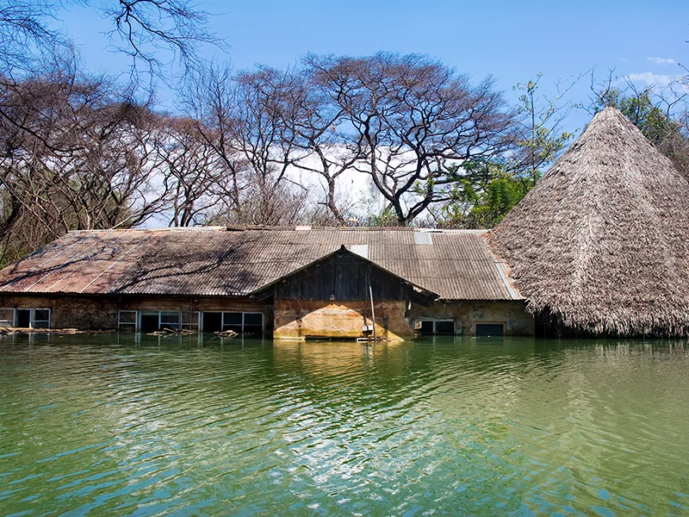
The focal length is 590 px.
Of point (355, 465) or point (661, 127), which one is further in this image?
point (661, 127)

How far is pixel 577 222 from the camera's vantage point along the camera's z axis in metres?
21.9

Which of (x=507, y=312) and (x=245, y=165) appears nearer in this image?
(x=507, y=312)

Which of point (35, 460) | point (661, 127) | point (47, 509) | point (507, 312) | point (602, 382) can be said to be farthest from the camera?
point (661, 127)

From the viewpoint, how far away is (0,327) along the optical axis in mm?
23220

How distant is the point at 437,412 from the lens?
33.4ft

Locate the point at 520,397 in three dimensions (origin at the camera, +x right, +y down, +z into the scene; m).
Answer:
(3.38, 2.67, 11.27)

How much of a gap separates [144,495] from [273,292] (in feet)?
49.1

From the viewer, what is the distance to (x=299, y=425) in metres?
9.29

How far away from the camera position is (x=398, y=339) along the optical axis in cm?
2058

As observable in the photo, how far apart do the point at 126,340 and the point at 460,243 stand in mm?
14572

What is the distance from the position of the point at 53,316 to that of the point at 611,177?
23.0 m

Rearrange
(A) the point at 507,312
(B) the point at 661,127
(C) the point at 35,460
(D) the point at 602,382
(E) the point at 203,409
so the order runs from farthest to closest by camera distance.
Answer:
(B) the point at 661,127 > (A) the point at 507,312 > (D) the point at 602,382 > (E) the point at 203,409 > (C) the point at 35,460

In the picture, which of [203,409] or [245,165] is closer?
[203,409]

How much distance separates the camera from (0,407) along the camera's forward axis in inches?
395

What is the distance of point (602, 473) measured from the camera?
729 centimetres

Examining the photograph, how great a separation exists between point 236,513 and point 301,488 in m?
0.96

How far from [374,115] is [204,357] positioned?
68.9ft

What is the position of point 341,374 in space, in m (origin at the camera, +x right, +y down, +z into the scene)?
(-0.07, 2.72, 13.77)

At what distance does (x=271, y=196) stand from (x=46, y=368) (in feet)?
79.0

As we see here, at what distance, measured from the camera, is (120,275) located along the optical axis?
23996 millimetres

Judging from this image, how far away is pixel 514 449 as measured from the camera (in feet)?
26.8

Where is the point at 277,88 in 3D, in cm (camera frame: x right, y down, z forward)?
(-388, -988, 3409)
